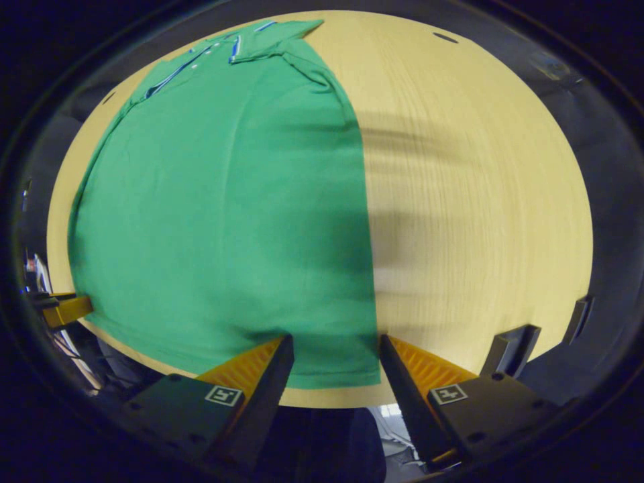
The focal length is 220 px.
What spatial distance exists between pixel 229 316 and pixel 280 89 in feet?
0.666

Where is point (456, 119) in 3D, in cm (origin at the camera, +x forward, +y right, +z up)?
(12.9, 11.4, 12.2)

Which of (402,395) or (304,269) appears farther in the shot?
(304,269)

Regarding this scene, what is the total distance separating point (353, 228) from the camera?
0.419ft

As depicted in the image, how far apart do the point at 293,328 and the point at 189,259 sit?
8.9 centimetres

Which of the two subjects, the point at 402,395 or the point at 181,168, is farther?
the point at 181,168

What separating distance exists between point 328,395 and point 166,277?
162mm

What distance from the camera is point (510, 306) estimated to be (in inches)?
4.76

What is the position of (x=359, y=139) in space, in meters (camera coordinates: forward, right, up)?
(0.130, 0.025, 0.080)

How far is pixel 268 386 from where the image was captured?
78 millimetres

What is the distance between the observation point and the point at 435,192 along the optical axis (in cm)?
12.7

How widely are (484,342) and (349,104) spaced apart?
0.795ft

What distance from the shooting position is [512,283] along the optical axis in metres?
0.122

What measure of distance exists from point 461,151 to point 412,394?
0.182m

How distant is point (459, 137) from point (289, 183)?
0.142 meters

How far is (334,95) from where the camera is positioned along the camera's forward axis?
0.132 meters

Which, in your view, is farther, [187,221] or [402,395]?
[187,221]

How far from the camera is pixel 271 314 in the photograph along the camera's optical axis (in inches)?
4.99

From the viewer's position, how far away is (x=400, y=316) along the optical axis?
0.125 metres

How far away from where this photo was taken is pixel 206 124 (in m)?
0.135

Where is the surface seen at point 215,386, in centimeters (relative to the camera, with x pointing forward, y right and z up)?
(6.5, -4.8, -7.1)
